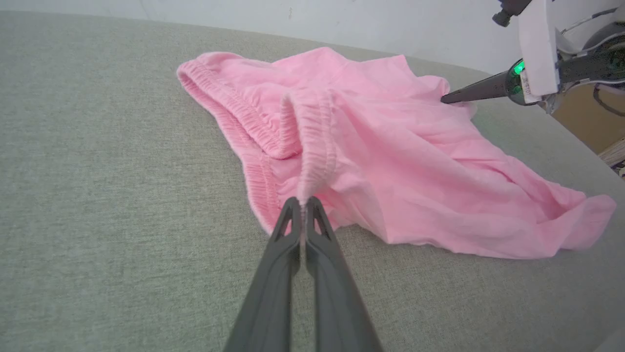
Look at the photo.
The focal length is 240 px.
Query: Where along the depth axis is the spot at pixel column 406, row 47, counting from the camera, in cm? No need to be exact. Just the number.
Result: 63
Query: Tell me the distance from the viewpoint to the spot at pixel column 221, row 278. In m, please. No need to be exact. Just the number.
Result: 0.13
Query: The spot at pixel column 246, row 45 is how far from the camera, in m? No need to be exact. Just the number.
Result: 0.30
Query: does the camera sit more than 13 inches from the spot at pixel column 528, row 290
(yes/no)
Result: No.
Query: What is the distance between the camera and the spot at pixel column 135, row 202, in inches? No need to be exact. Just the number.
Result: 6
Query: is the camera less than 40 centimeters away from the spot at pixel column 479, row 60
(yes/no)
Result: No.
